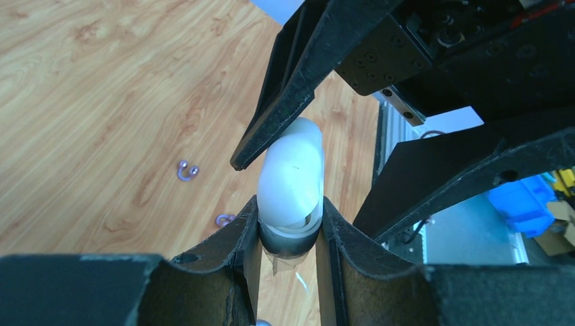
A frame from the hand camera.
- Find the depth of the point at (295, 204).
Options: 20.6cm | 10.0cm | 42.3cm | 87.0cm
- 10.0cm
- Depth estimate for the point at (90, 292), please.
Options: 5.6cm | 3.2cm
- 3.2cm
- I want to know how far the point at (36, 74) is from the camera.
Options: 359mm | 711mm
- 359mm
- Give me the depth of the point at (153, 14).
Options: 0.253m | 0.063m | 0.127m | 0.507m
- 0.507m
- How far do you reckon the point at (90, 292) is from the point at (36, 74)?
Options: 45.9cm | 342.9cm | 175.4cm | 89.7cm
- 45.9cm
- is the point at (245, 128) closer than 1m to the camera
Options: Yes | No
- Yes
